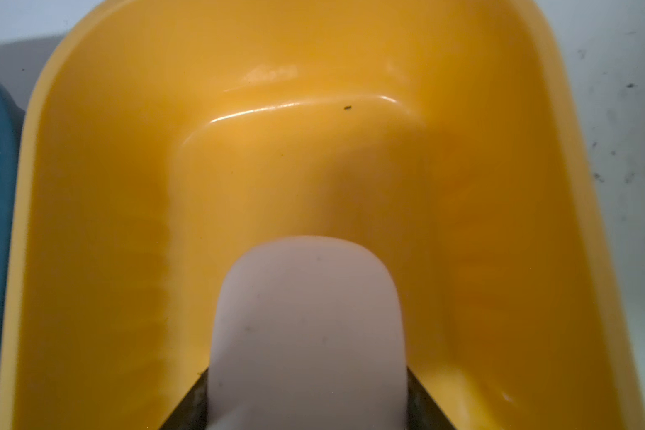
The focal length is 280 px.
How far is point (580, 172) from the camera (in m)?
0.071
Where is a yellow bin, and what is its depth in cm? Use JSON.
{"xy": [244, 111], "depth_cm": 14.7}
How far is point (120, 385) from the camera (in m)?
0.108
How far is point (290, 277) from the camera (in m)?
0.081
